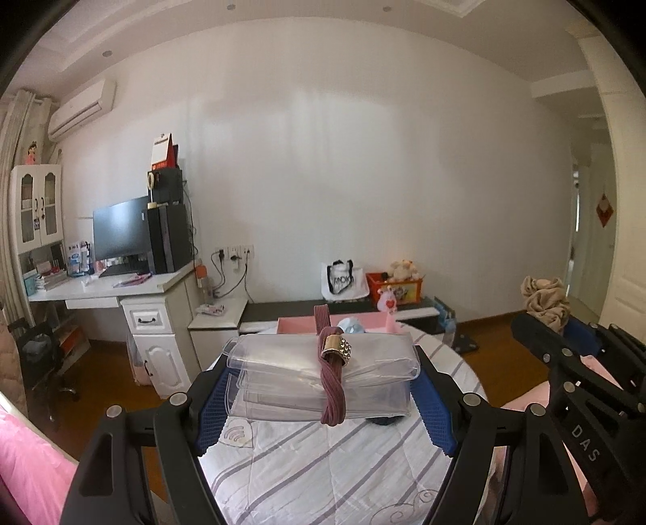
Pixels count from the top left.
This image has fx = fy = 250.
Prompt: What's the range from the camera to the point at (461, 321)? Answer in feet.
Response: 7.2 feet.

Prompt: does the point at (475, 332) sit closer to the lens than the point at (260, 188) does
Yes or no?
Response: No.

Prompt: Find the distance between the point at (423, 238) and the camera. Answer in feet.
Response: 6.3 feet.

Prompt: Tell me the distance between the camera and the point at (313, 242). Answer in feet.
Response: 6.1 feet.

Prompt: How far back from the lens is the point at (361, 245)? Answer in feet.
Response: 6.2 feet.

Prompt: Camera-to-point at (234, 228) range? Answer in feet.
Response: 5.8 feet.

